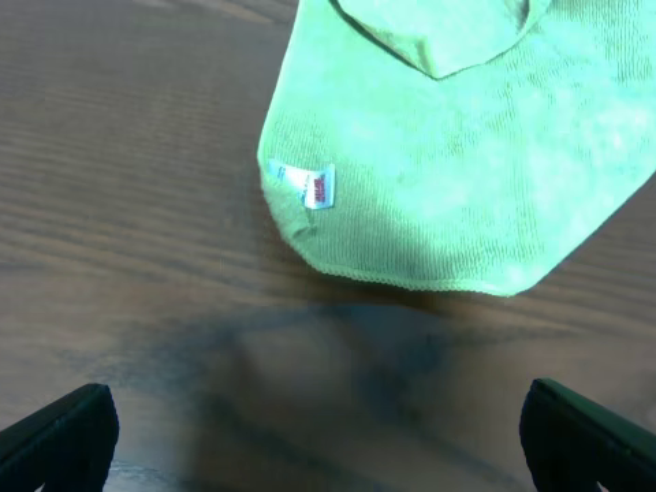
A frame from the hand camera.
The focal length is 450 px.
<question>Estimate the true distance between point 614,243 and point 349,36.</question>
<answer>Around 189 mm.</answer>
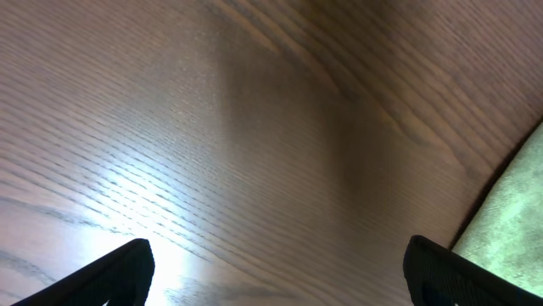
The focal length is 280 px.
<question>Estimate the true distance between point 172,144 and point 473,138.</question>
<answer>Around 285 mm.</answer>
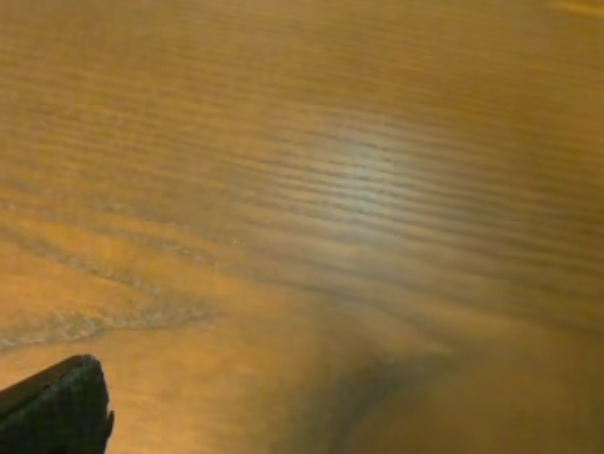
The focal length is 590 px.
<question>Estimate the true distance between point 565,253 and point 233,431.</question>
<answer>Around 127 mm.</answer>
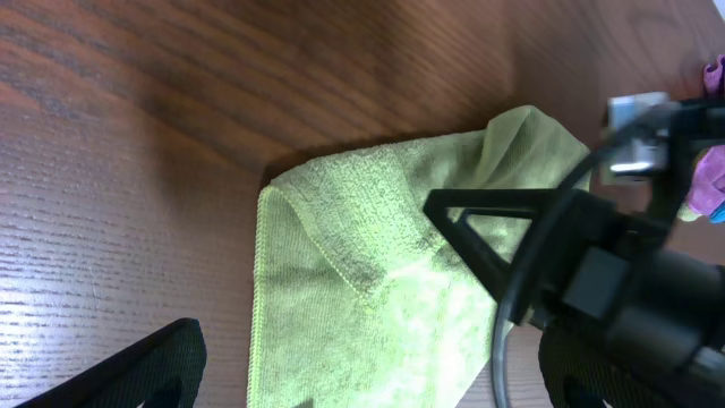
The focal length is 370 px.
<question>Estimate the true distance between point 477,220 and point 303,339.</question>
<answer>Around 144 mm.</answer>
